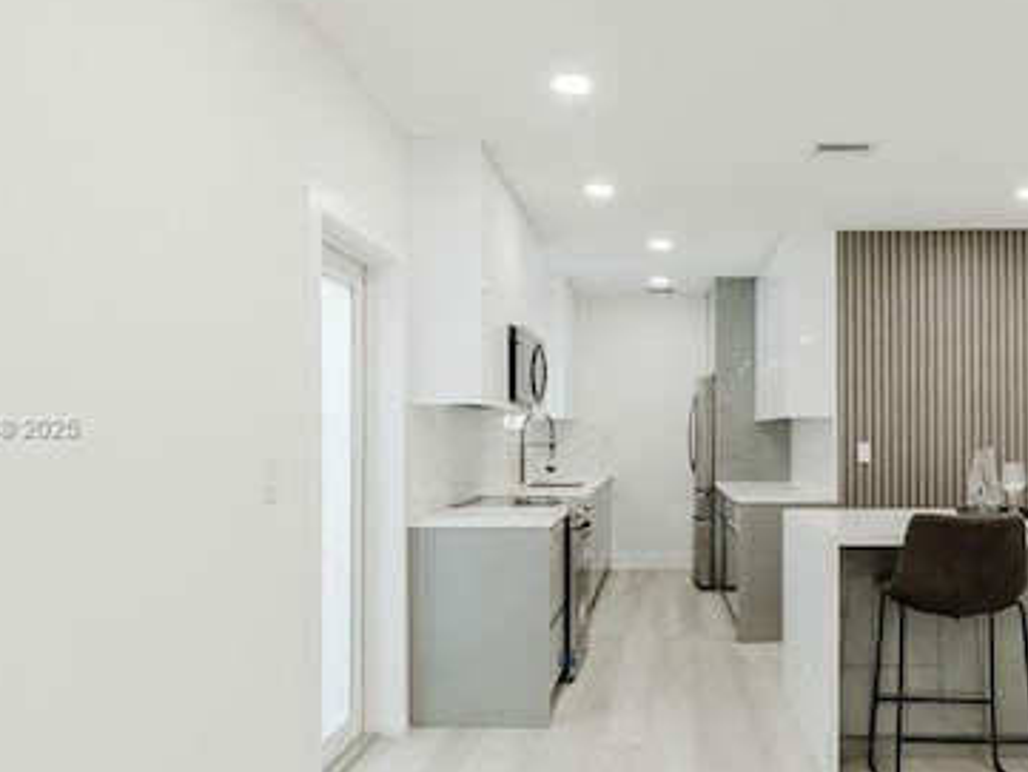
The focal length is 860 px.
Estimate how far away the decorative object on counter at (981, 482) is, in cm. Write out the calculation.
Opposite edges: (986, 445), (983, 511)
Real size ≈ 27.6 cm
Size in the image = √((986 − 983)² + (511 − 445)²) = 66 px
Depth = focal length × real size ÷ size in the image = 860 × 27.6 ÷ 66 = 359.6 cm
